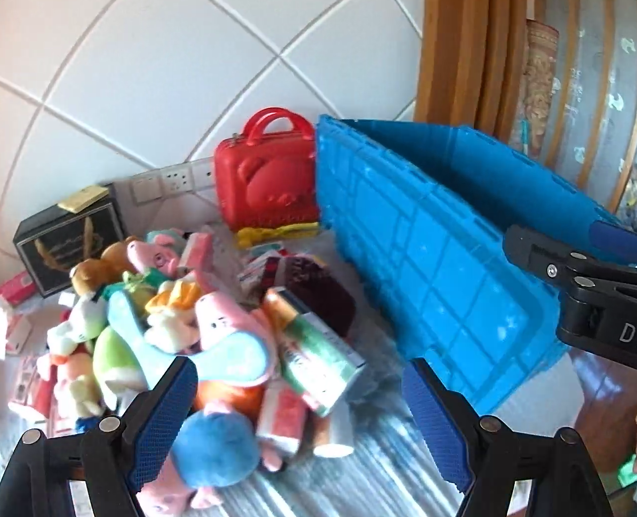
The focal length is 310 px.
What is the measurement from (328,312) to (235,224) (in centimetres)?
33.1

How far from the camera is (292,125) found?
69.9 centimetres

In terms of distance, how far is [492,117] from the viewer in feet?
2.89

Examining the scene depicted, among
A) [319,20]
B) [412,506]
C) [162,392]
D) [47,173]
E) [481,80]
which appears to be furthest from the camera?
[481,80]

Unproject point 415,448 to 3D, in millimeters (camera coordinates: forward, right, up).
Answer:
(351, 140, -261)

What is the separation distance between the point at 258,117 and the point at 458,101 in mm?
621

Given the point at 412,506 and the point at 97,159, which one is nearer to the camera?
the point at 412,506

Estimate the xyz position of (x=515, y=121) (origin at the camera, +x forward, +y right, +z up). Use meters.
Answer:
(0.959, 0.802, 0.563)

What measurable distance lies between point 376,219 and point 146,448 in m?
0.38

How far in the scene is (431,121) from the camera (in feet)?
2.72

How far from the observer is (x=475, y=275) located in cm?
24.3

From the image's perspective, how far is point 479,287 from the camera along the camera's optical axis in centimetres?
23.9

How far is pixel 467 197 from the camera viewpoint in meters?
0.69

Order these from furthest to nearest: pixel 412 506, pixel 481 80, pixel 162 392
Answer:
1. pixel 481 80
2. pixel 412 506
3. pixel 162 392

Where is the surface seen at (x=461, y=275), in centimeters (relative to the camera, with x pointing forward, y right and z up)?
(26.0, 13.2, -1.4)

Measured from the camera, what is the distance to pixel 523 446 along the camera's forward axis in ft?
0.20

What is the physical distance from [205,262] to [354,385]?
34.4 centimetres

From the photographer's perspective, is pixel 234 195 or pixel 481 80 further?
pixel 481 80

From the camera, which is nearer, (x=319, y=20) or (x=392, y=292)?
(x=392, y=292)

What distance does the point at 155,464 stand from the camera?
0.212ft

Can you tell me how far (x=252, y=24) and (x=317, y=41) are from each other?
0.18 m

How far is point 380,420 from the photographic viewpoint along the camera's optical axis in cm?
38.7

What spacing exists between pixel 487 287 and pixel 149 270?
19.29 inches
